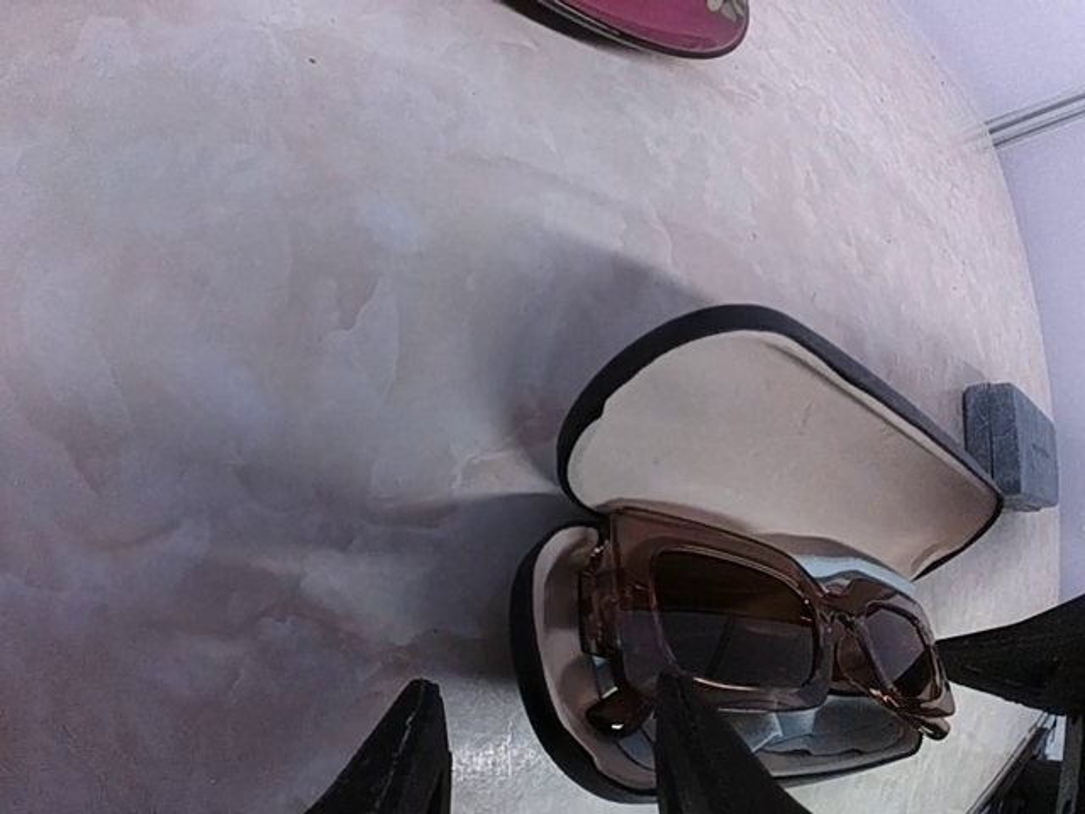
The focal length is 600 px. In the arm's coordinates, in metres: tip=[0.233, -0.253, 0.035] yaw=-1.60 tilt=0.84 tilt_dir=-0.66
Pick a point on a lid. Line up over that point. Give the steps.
Lid: at (736, 423)
Where the gripper would land: (525, 693)
Offset right in the image ≈ 0.046 m
Offset up in the image ≈ 0.051 m
Image right, in the arm's axes = (cos(yaw), sin(yaw)) = (cos(-1.60), sin(-1.60)) = (-0.029, -1.000)
Image up, in the arm's axes = (-sin(yaw), cos(yaw)) = (1.000, -0.029)
Move = offset right × image right + offset up × image up = 0.046 × (-0.029, -1.000) + 0.051 × (1.000, -0.029) = (0.050, -0.047) m
New position = tip + move = (0.233, -0.253) + (0.050, -0.047) = (0.283, -0.300) m
Length of the move = √(0.050² + (-0.047)²) = 0.069 m
Lined up already (within 0.02 m)? 0.069 ≥ 0.02, so no
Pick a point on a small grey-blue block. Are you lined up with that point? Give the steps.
Small grey-blue block: at (1007, 431)
Where the gripper would land: (525, 693)
Offset right in the image ≈ 0.310 m
Offset up in the image ≈ 0.065 m
Image right, in the arm's axes = (cos(yaw), sin(yaw)) = (cos(-1.60), sin(-1.60)) = (-0.029, -1.000)
Image up, in the arm's axes = (-sin(yaw), cos(yaw)) = (1.000, -0.029)
Move = offset right × image right + offset up × image up = 0.310 × (-0.029, -1.000) + 0.065 × (1.000, -0.029) = (0.056, -0.312) m
New position = tip + move = (0.233, -0.253) + (0.056, -0.312) = (0.289, -0.565) m
Length of the move = √(0.056² + (-0.312)²) = 0.317 m
Lined up (within 0.02 m)? 0.317 ≥ 0.02, so no
